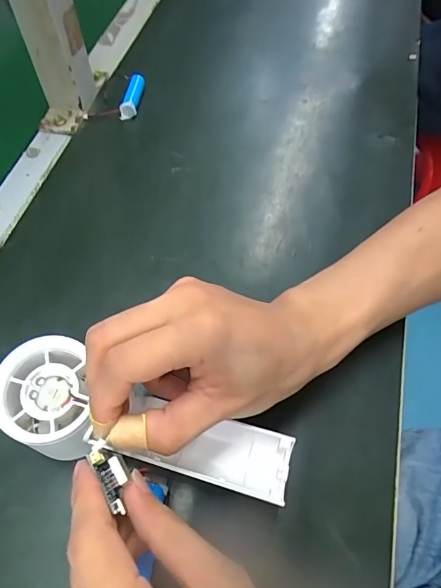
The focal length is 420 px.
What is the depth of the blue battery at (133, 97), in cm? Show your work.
Edges: (139, 73), (124, 120)
Real size: about 4.9 cm
Apparent size = sqrt((139 - 124)^2 + (120 - 73)^2) = 49 px
Distance from the camera = focal length * real size / apparent size = 420 * 4.9 / 49 = 42.0 cm
